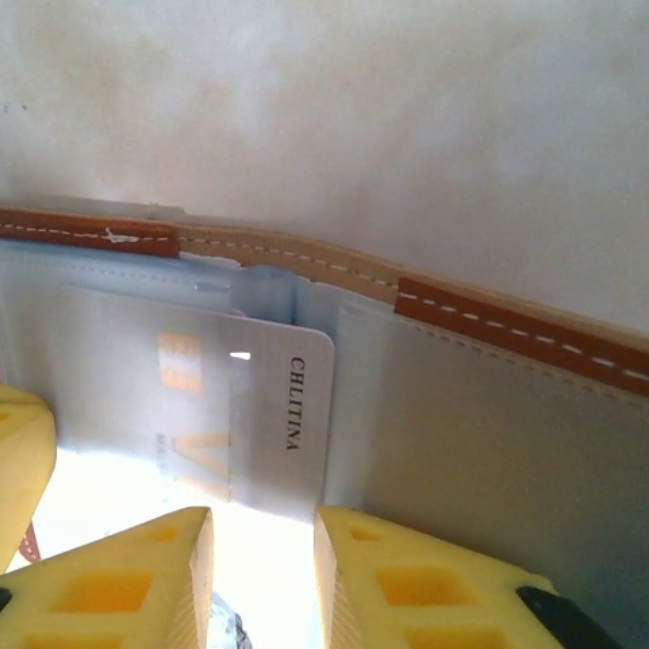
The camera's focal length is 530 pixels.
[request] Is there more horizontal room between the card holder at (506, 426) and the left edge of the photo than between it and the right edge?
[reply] Yes
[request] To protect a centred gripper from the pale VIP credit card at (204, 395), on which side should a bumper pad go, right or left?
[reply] Left
